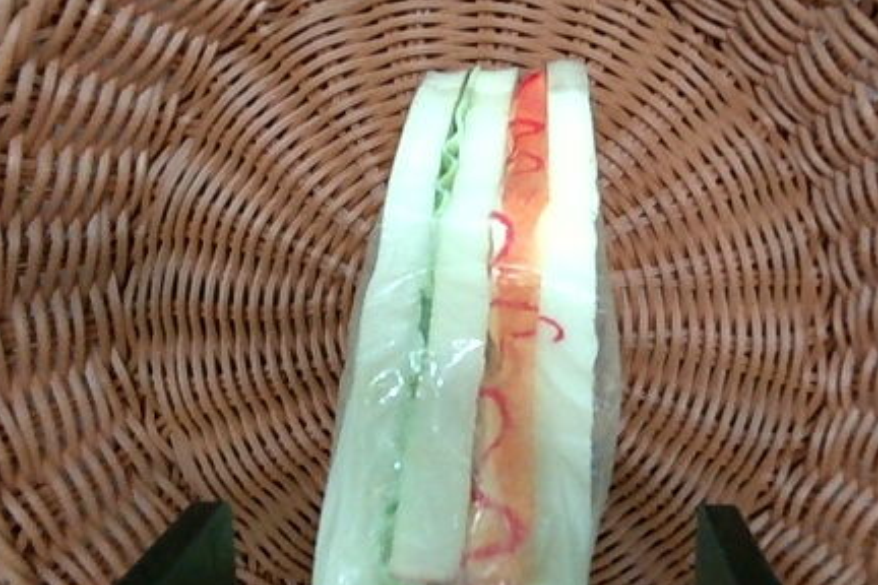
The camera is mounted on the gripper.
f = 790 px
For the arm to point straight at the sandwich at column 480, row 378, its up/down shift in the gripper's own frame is 3.1 cm up.
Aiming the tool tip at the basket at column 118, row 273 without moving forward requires 11.7 cm left and 3.5 cm up.
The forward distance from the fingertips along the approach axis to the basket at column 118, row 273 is 9.2 cm.
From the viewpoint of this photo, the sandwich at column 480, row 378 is 15.4 cm away.
